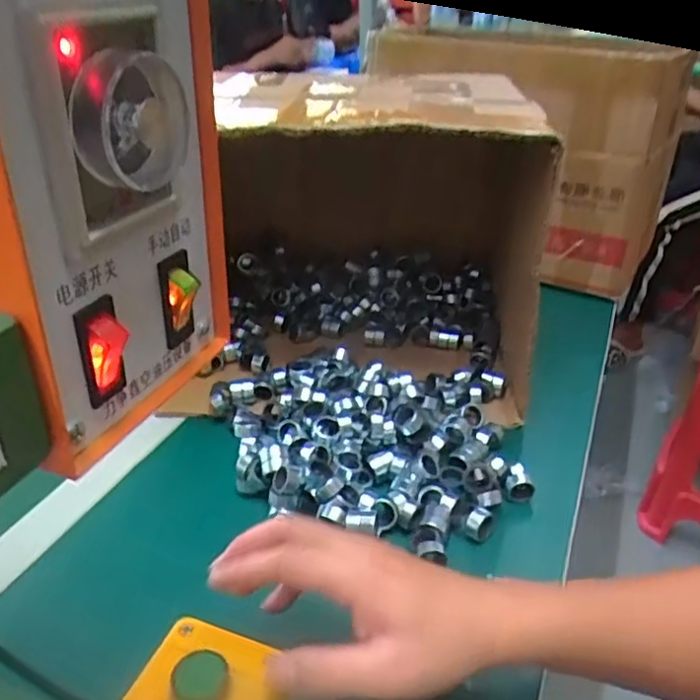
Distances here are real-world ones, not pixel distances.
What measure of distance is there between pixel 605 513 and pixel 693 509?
0.776 ft

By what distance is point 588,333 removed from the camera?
83.8 centimetres

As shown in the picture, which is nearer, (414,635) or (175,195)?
(175,195)

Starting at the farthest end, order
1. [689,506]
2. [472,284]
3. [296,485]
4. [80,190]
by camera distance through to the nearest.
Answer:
[689,506] > [472,284] > [296,485] > [80,190]

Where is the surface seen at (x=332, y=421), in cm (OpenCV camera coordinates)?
(-1.4, 5.8, 53.4)

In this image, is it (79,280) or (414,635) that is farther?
(414,635)

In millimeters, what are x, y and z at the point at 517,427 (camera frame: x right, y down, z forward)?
(151, 70, 595)

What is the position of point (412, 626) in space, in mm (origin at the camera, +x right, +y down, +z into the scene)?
(31, 135, 321)

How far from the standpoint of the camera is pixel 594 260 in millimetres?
833

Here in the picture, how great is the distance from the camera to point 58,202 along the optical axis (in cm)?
15.7

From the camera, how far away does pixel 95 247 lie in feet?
0.568

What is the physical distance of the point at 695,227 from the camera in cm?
201.9

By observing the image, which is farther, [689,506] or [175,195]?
[689,506]

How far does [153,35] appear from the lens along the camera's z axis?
0.569 ft

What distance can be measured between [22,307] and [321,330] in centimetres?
58.0

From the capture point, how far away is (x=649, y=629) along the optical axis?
349 mm

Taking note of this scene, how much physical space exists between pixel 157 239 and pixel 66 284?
3.9 centimetres

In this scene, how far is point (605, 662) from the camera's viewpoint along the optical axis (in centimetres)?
34.9

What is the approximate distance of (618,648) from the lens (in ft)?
1.133

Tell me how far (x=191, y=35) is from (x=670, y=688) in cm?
39.0

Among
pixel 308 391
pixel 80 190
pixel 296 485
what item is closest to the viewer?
pixel 80 190

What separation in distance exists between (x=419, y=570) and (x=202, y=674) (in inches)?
4.73
